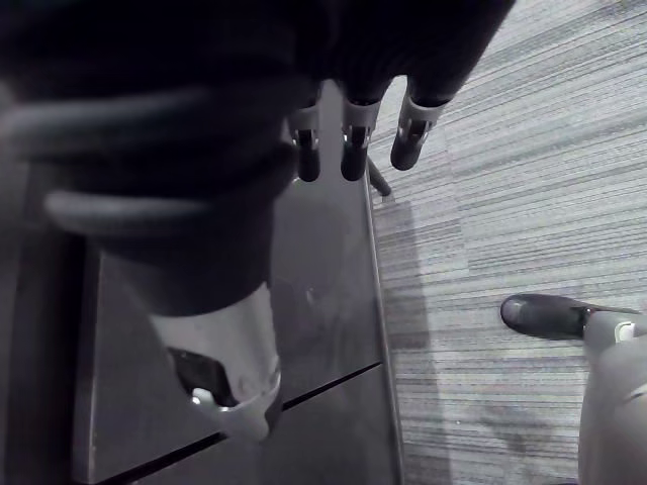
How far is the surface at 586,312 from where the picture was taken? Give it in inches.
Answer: Looks like 18.0 in.
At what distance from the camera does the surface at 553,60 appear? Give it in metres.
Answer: It's about 0.551 m away.
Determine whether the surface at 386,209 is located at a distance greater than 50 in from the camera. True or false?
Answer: False.
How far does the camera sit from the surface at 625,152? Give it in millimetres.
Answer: 480 mm or so.
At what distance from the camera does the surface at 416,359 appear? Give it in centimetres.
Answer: 58.5 cm.
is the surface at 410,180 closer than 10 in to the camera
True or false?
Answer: False.
